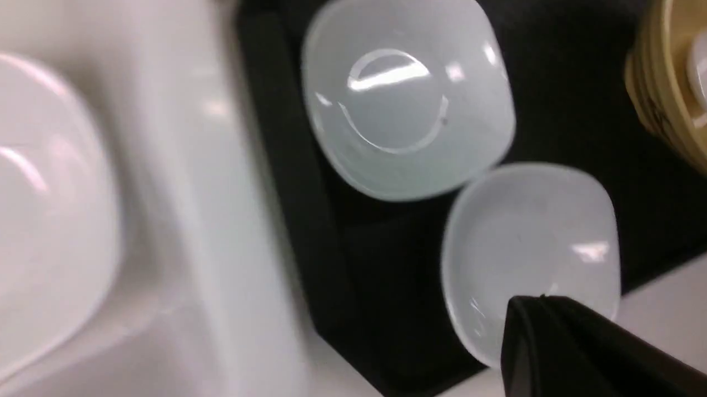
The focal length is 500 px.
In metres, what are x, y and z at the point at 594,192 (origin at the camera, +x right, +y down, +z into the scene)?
(0.155, -0.004, 0.324)

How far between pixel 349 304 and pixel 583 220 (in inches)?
6.67

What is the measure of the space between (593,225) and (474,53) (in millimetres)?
137

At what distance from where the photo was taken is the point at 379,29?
0.294 m

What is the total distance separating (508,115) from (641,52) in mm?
101

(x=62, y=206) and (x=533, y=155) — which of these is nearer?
(x=62, y=206)

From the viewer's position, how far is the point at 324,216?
0.893 ft

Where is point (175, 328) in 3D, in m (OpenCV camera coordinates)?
(-0.089, 0.066, 0.252)

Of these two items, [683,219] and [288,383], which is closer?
[288,383]

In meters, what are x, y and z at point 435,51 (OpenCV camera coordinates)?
(0.051, -0.091, 0.312)

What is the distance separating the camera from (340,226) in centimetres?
28.6

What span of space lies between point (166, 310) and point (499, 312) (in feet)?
0.646

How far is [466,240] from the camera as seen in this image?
310 millimetres

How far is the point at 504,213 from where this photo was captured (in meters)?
0.323

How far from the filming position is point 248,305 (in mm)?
266

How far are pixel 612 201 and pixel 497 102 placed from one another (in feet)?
0.407

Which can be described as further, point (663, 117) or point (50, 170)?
point (663, 117)

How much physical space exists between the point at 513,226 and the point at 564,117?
0.091 m

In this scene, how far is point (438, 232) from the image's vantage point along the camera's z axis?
0.309 m

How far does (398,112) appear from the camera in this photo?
0.305 metres

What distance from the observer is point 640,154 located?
0.374 meters
